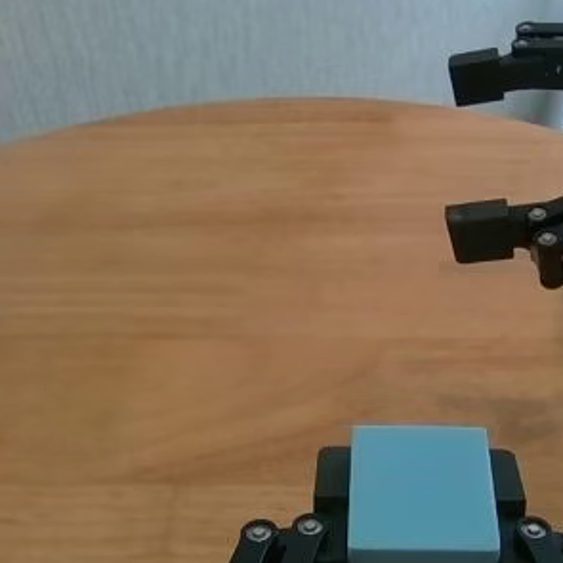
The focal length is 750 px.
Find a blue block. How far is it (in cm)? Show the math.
Pixel: (422, 504)
Edge pixels: (350, 521), (497, 521)
Size in pixels = 497 - 350 = 147 px
True size ~ 2.8 cm
Depth = focal length * true size / size in pixels = 750 * 2.8 / 147 = 14.3 cm
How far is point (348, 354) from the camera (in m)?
0.318
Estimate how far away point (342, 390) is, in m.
0.302
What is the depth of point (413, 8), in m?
0.959
